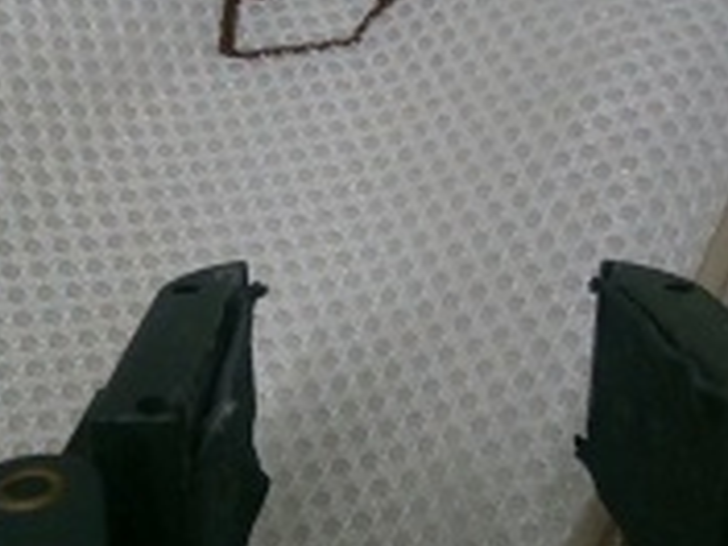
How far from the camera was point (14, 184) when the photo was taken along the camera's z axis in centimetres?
14.7

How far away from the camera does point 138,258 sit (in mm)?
148

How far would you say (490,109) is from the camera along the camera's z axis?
160 mm

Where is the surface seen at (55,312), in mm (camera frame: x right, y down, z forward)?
(-49, 6, 142)

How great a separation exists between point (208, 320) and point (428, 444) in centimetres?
5.8

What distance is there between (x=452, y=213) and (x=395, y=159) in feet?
0.050

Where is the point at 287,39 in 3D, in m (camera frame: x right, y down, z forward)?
(-0.014, -0.043, 0.167)

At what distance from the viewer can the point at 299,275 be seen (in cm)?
14.8

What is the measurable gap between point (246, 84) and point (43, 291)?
52 mm

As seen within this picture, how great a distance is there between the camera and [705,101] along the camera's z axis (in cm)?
15.7

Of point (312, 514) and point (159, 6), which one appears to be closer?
point (312, 514)

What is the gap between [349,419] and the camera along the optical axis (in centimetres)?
13.7

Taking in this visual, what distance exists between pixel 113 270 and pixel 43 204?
0.054 ft

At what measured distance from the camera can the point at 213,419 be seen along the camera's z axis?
79 millimetres

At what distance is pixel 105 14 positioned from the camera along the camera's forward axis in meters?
0.160

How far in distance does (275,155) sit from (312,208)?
13 mm

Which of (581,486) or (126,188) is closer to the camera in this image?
(581,486)

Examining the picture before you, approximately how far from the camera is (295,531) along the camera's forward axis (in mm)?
130

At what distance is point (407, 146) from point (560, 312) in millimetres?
41

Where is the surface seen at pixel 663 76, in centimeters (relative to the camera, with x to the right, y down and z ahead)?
(5.3, -3.4, 15.8)
